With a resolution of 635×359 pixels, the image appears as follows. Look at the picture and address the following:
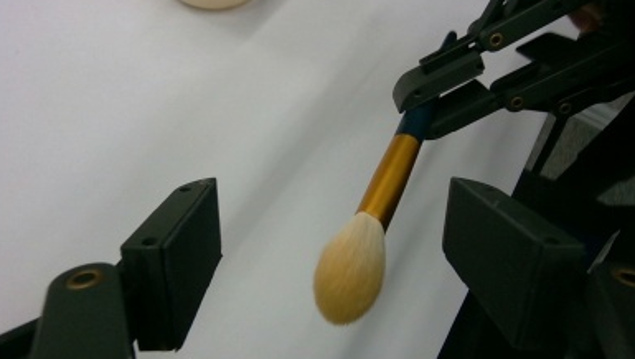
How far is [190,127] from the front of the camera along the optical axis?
0.271 meters

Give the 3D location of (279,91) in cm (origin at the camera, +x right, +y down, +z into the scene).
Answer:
(-3.1, -7.3, 29.2)

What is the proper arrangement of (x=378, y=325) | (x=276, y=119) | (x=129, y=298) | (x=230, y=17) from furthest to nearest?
(x=230, y=17), (x=276, y=119), (x=378, y=325), (x=129, y=298)

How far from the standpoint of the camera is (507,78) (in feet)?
0.559

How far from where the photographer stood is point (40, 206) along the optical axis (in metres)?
0.235

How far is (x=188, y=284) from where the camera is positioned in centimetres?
7.7

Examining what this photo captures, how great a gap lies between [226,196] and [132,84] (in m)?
0.127

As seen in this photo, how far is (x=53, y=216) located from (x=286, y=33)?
0.233 metres

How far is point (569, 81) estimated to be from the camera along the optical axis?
0.520ft

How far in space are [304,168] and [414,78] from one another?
4.67 inches

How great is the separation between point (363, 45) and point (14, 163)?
291 mm

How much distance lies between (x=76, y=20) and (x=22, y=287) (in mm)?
228

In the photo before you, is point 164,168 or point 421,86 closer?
point 421,86

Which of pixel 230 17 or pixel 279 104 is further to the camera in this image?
pixel 230 17

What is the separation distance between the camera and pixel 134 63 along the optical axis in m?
0.290

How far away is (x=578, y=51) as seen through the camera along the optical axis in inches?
6.25

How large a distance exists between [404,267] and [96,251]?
0.671ft

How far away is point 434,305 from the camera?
23.6 centimetres

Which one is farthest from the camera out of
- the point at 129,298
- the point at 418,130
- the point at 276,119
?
the point at 276,119

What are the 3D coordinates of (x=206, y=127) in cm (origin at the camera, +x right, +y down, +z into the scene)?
(-8.6, -4.0, 27.2)

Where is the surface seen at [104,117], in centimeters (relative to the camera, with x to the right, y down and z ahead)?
(-16.4, -4.8, 26.7)

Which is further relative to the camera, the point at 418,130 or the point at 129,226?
the point at 129,226

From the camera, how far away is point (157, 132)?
0.874 ft
